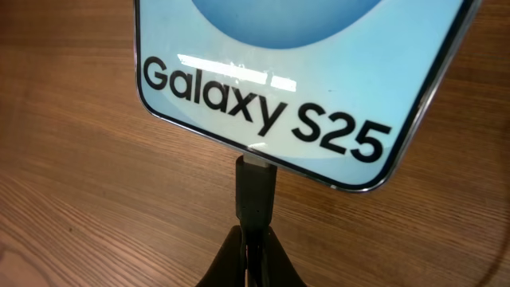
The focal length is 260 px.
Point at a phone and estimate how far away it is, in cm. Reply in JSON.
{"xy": [300, 79], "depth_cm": 5.5}
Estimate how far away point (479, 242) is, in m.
0.220
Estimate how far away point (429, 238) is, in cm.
23.3
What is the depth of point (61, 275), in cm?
37.1
